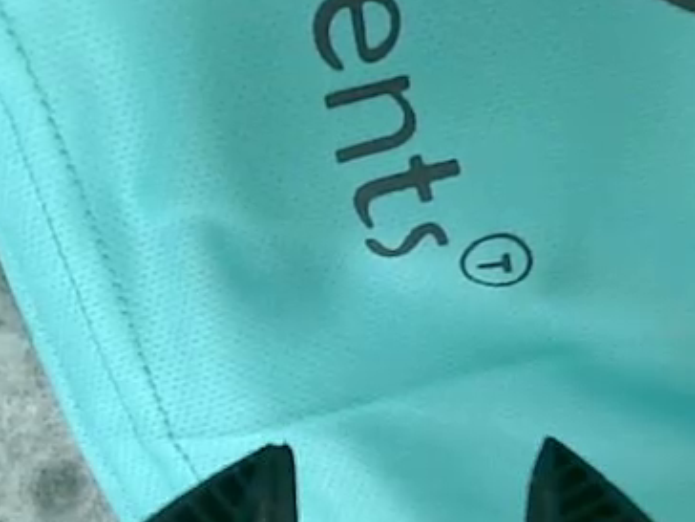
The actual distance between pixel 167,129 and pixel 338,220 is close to 33 mm.
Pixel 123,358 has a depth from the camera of 160 mm.
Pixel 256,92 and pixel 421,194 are 32 mm apart.
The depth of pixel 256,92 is 144 mm.
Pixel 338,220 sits 152 mm from the camera.
